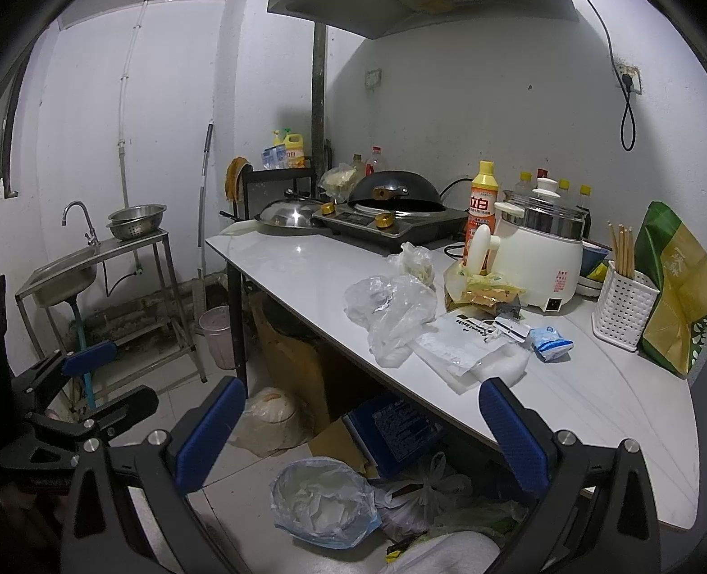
Operator: Given the spot at pixel (481, 510) and the spot at pixel (582, 328), return the one closer to the camera.
Robot: the spot at pixel (582, 328)
Operator: Need depth of the spot at pixel (493, 185) from the camera.
Robot: approx. 17.1 in
Operator: Which is at a greater distance from the camera, the spot at pixel (195, 174) or the spot at pixel (540, 240)?
Robot: the spot at pixel (195, 174)
Operator: How far back from the lens is the spot at pixel (542, 280)?
Robot: approx. 14.4 in
